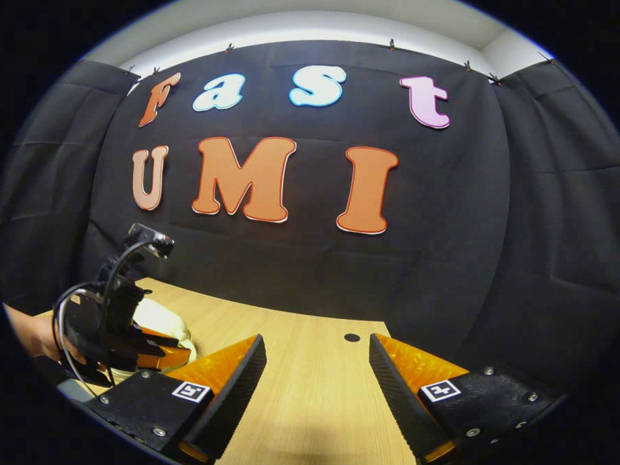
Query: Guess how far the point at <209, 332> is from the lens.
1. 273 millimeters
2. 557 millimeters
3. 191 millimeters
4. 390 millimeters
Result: 2
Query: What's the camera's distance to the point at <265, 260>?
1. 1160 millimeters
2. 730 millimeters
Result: 2
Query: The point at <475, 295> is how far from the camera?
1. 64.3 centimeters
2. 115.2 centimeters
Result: 1
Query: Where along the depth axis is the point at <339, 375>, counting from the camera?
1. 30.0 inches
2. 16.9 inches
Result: 2
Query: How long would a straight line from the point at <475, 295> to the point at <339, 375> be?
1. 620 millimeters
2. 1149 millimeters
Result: 1
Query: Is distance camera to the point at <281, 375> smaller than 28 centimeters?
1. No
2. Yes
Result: 1
